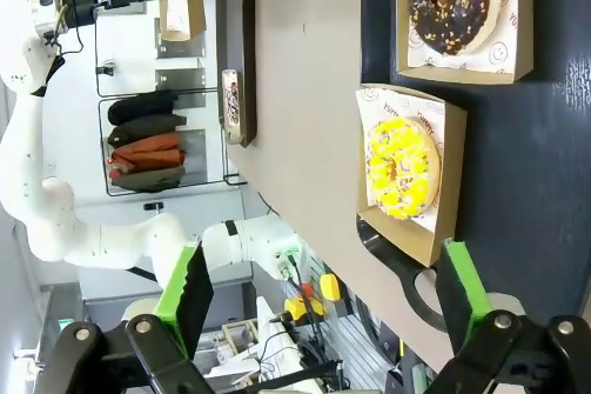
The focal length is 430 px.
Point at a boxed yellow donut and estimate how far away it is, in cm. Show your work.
Position in the image: (412, 131)
Endpoints: (410, 89), (410, 255)
Span in the image = 255 - 89 = 166 px
Real span ≈ 15.1 cm
Depth = focal length * real span / span in the image = 430 * 15.1 / 166 = 39.1 cm
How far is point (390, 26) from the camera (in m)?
0.427
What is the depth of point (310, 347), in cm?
103.5
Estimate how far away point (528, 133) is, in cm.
28.1
